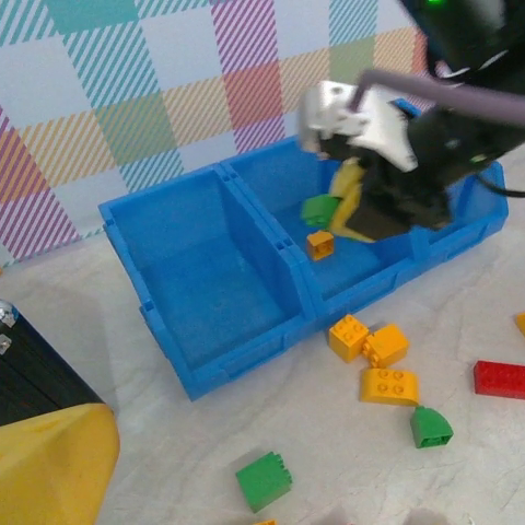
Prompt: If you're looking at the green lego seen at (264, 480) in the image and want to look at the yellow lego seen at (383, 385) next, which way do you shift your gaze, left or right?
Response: Right

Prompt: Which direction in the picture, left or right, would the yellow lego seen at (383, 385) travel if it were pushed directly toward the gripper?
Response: Left

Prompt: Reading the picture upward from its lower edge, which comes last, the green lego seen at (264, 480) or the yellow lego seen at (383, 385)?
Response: The yellow lego

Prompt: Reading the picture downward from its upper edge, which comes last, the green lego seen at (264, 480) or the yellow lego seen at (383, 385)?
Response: The green lego

